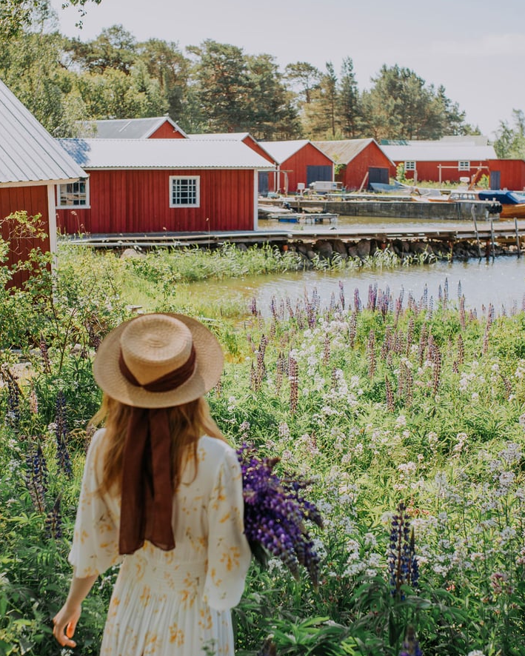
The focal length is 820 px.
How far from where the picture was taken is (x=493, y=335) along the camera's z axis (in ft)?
39.1

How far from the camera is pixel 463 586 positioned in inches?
166

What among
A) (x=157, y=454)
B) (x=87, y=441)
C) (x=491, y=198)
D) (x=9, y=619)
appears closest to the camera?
(x=157, y=454)

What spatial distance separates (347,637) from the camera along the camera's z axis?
3466mm

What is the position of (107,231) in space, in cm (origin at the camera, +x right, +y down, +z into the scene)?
(-592, -370, 3140)

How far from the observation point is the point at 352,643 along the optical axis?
355cm

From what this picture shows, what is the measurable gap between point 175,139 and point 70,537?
30.7 m

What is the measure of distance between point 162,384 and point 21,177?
12.7m

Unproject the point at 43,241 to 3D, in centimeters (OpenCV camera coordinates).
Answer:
(-414, -165, 1552)

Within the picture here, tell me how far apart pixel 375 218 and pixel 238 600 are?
2038 inches

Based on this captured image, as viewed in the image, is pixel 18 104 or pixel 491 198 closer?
pixel 18 104

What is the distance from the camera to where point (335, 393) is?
7.65m

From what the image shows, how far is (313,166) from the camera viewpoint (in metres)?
64.9

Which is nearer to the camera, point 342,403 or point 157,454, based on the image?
point 157,454

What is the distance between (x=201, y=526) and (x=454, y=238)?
3522cm

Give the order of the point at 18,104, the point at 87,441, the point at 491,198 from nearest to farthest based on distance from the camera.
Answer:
the point at 87,441
the point at 18,104
the point at 491,198

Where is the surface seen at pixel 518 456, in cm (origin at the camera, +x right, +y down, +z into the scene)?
(191, 96, 612)

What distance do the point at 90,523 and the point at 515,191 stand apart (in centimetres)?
6929

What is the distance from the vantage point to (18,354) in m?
11.0

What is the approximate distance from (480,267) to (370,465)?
27230mm

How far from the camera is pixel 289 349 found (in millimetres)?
11124

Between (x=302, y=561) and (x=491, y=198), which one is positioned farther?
(x=491, y=198)

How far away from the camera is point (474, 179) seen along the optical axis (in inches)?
2594
